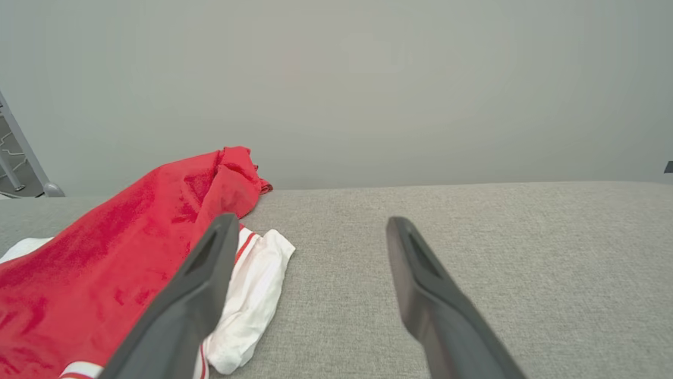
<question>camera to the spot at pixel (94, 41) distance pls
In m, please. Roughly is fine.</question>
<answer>about 0.53 meters</answer>
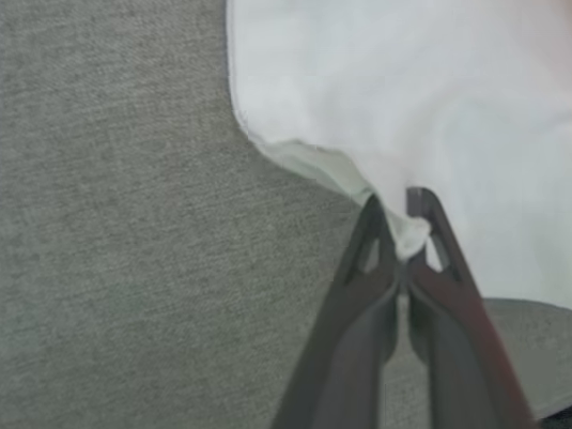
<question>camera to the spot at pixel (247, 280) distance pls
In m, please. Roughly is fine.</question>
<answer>about 0.14 meters</answer>
